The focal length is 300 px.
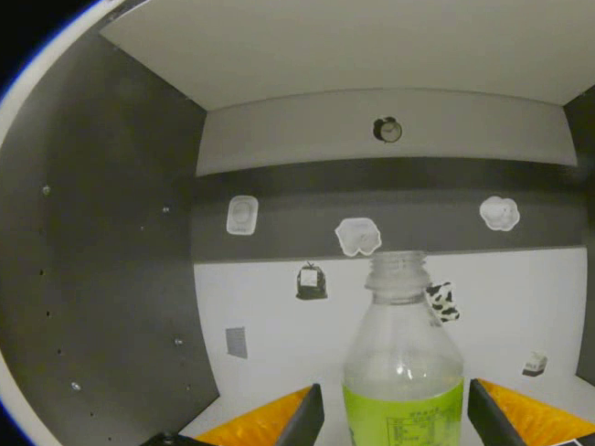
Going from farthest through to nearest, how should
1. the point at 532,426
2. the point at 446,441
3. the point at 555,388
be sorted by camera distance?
the point at 555,388 → the point at 446,441 → the point at 532,426

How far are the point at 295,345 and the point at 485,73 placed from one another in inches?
15.06

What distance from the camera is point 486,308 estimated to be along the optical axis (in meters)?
0.225

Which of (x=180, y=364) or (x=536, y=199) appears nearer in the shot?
(x=536, y=199)

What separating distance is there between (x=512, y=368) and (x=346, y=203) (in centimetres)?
26.7

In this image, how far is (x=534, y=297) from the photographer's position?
212 millimetres

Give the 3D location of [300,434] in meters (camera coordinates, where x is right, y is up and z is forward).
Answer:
(-0.008, -0.102, 0.097)

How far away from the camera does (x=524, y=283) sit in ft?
0.712

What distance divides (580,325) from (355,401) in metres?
0.304

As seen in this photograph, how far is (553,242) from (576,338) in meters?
0.141

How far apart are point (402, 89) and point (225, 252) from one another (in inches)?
10.54

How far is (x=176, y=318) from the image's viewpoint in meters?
0.280

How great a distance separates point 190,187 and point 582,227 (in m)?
0.443

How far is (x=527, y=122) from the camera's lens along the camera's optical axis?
0.768ft

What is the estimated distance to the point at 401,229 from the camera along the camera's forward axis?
10.01 inches

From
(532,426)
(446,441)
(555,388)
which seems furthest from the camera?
(555,388)

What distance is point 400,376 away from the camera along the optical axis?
98 millimetres

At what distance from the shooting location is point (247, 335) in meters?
0.281

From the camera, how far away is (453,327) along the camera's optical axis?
0.231 m

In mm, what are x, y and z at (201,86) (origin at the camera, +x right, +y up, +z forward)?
(-125, 177, 294)

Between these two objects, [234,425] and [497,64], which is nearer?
[234,425]

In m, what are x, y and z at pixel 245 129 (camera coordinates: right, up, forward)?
(-0.064, 0.117, 0.310)

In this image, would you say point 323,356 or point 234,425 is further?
point 323,356
